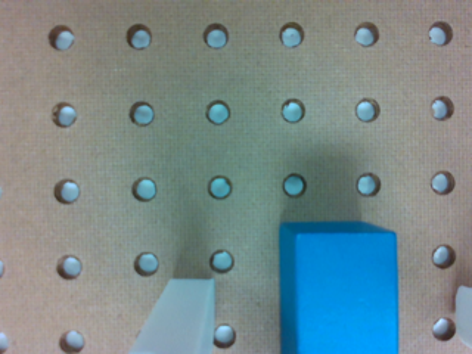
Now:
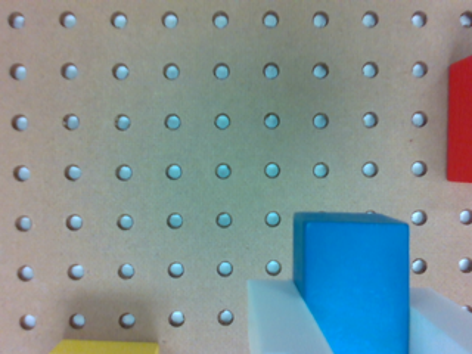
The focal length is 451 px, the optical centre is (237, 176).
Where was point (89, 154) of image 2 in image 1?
[13, 164]
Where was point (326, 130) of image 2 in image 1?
[376, 124]
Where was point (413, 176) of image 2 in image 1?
out of view
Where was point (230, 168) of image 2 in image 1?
[231, 184]
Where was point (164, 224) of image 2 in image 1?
[131, 270]
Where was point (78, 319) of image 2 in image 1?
out of view
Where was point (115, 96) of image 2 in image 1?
[53, 75]
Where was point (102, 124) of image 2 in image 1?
[33, 118]
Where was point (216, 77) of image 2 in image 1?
[207, 45]
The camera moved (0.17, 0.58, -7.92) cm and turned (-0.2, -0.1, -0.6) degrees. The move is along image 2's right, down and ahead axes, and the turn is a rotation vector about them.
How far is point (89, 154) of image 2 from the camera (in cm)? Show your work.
Match in image 1: (13, 164)
Lens distortion: small
Corrected for the turn = (13, 164) rotated by (0.2, 0.1, 0.6) degrees = (14, 160)
Disparity in x = 14 − 89 = -75 px
Pixels from centre = 14 − 237 = -223 px
Depth = (focal length × move right − pixels from centre × move ahead) / disparity = (451 × 0.17 − (-223) × (-7.92)) / (-75) = (76.67 − 1766.16) / (-75) = -1689.49 / (-75) = 22.5 cm
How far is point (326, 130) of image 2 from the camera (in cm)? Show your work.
Match in image 1: (376, 124)
Lens distortion: small
Corrected for the turn = (376, 124) rotated by (0.2, 0.1, 0.6) degrees = (377, 124)
Disparity in x = 377 − 326 = 51 px
Pixels from centre = 377 − 237 = 140 px
Depth = (focal length × move right − pixels from centre × move ahead) / disparity = (451 × 0.17 − 140 × (-7.92)) / 51 = (76.67 − (-1108.8)) / 51 = 1185.47 / 51 = 23.2 cm
